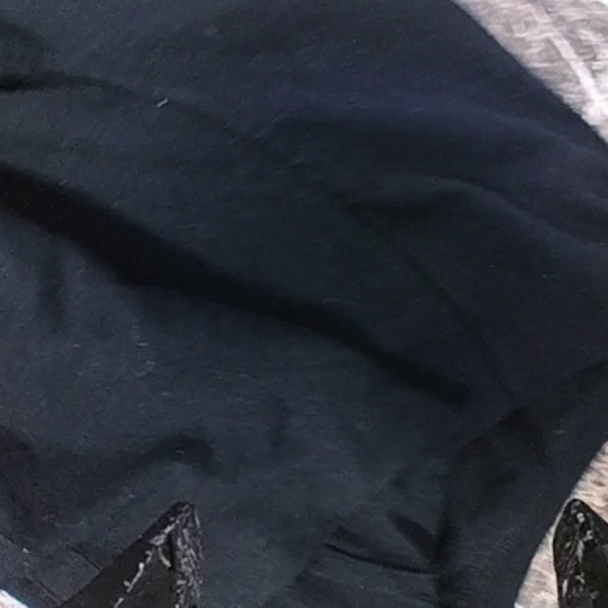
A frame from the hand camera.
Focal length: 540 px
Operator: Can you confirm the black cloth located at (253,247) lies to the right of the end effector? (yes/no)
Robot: No.
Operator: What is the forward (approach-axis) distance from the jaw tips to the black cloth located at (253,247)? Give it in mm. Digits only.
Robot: 89
